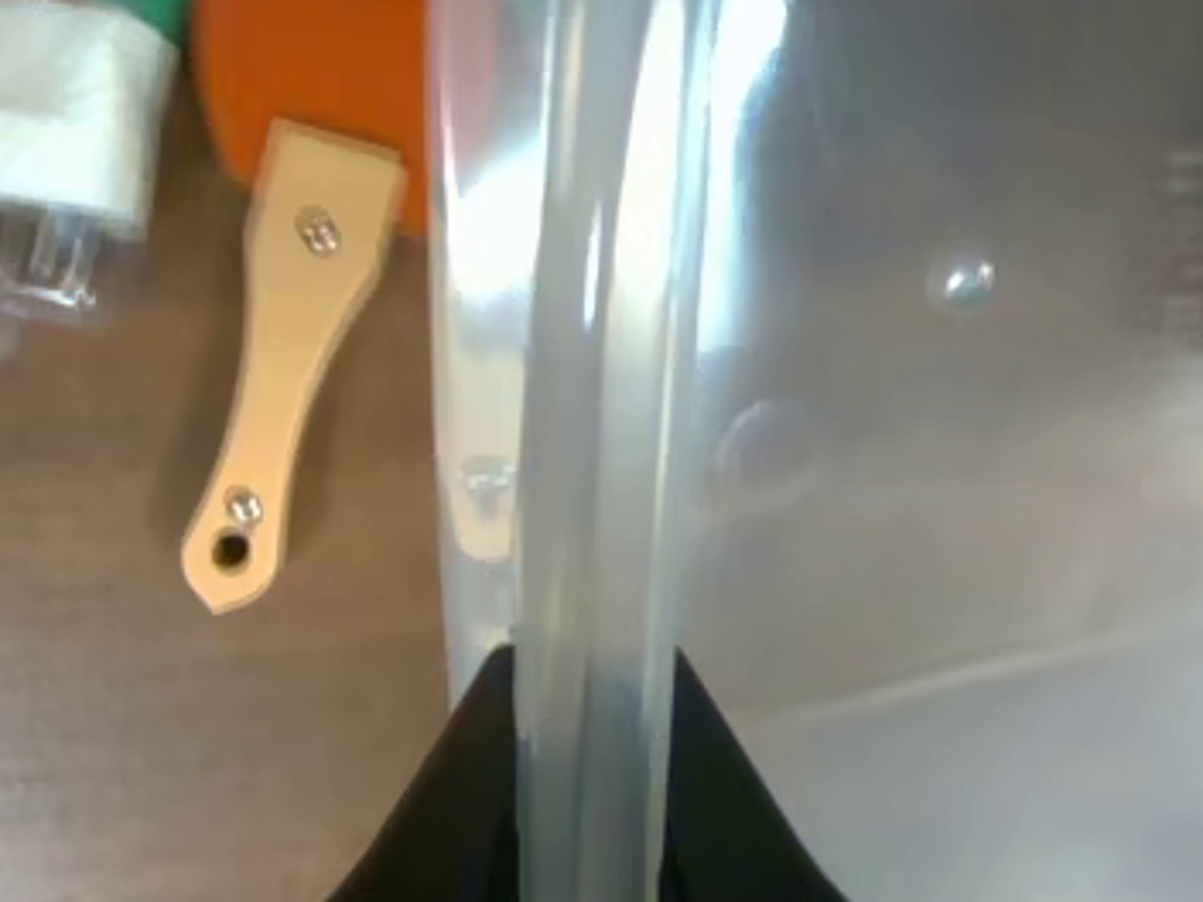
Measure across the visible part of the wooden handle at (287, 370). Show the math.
Actual size ≈ 12.8 cm
Endpoints: (232, 610), (341, 137)
Size in the image = √((341 - 232)² + (610 - 137)²) = 485 px
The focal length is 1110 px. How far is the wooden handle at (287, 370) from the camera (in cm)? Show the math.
Depth = focal length × actual size / size in the image = 1110 × 12.8 / 485 = 29.3 cm
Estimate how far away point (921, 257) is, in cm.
31.7
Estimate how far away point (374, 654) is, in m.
0.314
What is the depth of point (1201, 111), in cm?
31.5
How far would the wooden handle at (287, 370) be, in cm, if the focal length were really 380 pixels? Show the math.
Depth = focal length × actual size / size in the image = 380 × 12.8 / 485 = 10.0 cm
